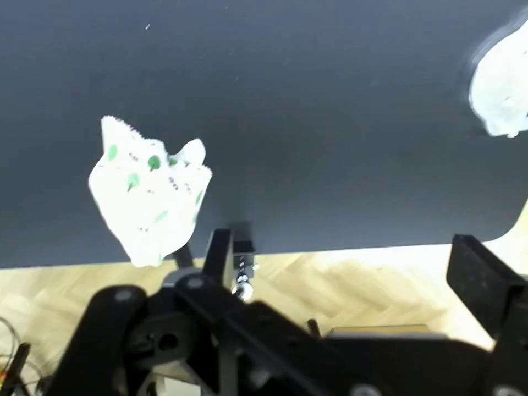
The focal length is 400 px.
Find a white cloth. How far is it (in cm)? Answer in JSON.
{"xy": [149, 201], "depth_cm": 34.5}
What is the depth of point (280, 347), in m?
0.083
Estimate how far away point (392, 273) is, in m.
1.799
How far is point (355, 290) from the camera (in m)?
1.832
